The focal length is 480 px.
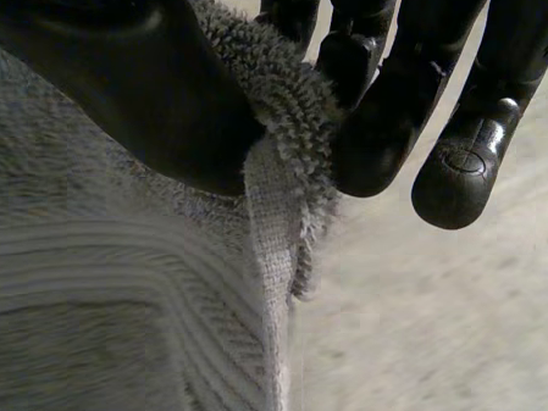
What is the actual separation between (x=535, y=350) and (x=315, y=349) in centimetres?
23.6

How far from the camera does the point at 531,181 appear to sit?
60.0cm

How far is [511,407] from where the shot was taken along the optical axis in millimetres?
464

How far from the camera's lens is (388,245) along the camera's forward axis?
557mm

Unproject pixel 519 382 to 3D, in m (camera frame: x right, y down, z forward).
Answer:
(0.255, 0.184, 0.477)

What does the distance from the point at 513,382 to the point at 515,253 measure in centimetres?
15.1

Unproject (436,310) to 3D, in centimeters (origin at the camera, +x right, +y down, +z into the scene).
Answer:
(17.9, 11.5, 51.6)

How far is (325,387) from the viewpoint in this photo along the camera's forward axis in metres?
0.48

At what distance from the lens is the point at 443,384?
0.48 meters

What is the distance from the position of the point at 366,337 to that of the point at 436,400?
9.4 centimetres

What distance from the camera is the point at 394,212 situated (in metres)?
0.58

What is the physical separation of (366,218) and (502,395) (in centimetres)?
23.8

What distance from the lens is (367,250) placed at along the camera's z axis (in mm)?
554

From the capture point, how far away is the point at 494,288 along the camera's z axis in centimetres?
52.7

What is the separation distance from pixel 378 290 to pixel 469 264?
0.364ft

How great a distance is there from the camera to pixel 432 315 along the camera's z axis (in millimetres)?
513

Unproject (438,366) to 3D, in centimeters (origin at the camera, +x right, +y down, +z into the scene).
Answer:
(17.3, 16.9, 48.7)

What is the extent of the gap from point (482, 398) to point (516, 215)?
9.02 inches
